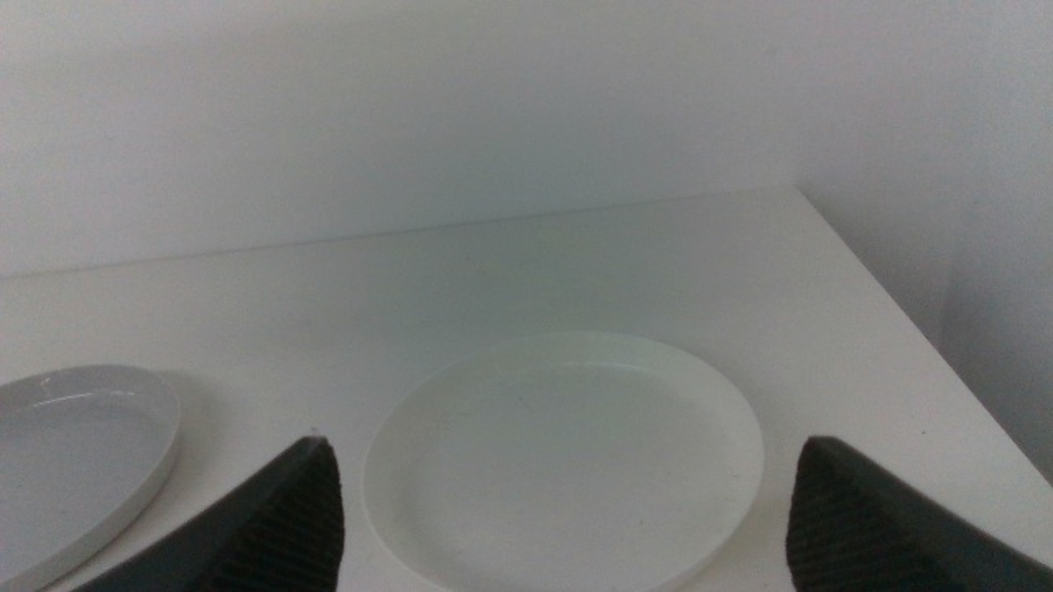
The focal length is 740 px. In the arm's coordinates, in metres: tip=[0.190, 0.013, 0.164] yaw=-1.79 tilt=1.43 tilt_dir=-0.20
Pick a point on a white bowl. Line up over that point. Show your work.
White bowl: pixel (563, 456)
Where the gripper would land: below the picture
Error right in the picture ~ -0.005 m
Error up in the picture ~ 0.194 m
Picture right, in the arm's axes = (cos(yaw), sin(yaw)) = (cos(-1.79), sin(-1.79)) = (-0.217, -0.976)
Picture up, in the arm's axes = (-sin(yaw), cos(yaw)) = (0.976, -0.217)
Move = error right * picture right + error up * picture up = -0.005 * (-0.217, -0.976) + 0.194 * (0.976, -0.217) = (0.190, -0.037) m
Goal = tip + move = (0.190, 0.013) + (0.190, -0.037) = (0.380, -0.024) m
Length of the move = sqrt(0.190**2 + (-0.037)**2) = 0.194 m
Lined up before moving (within 0.02 m)? 0.194 >= 0.02, so no
